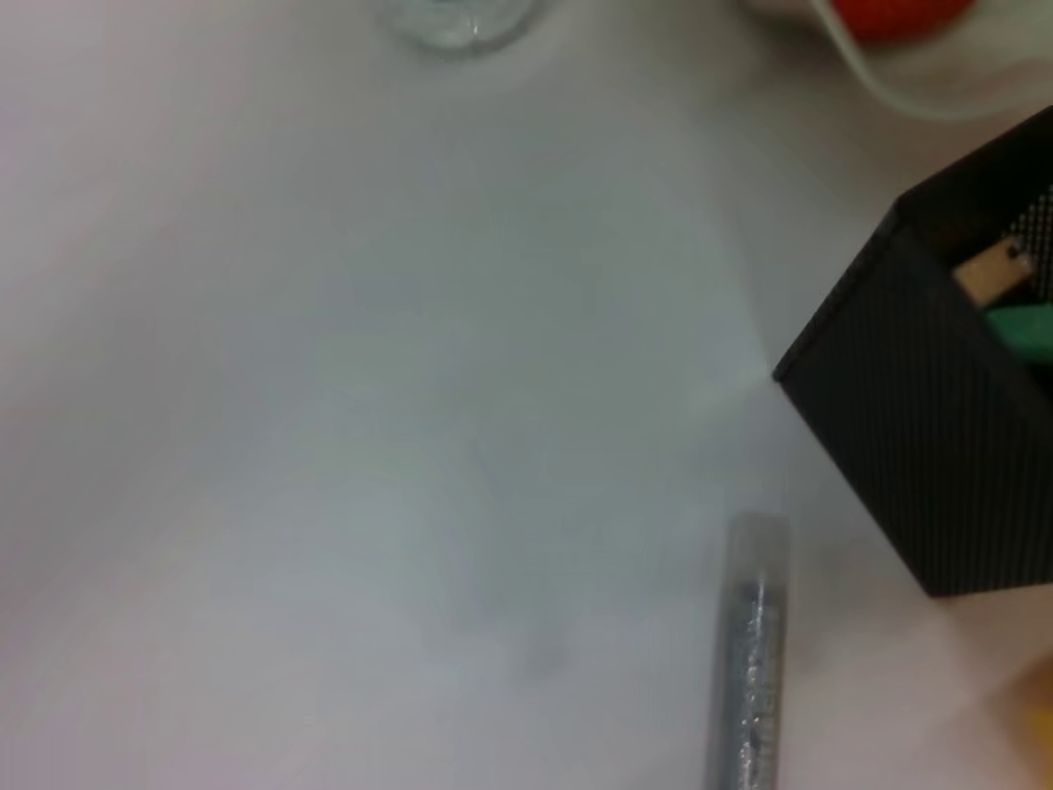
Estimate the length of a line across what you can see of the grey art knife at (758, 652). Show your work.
True size: about 1.7 cm
Opposite edges: (714, 650), (783, 654)
Size in pixels = sqrt((783 - 714)^2 + (654 - 650)^2) = 69 px
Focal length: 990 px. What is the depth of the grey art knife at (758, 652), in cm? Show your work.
Distance from the camera = focal length * true size / size in pixels = 990 * 1.7 / 69 = 24.4 cm
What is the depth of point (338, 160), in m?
0.292
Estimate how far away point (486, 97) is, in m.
0.295
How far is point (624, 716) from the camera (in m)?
0.249
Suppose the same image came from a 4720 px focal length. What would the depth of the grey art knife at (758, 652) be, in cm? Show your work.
Distance from the camera = focal length * true size / size in pixels = 4720 * 1.7 / 69 = 116.3 cm
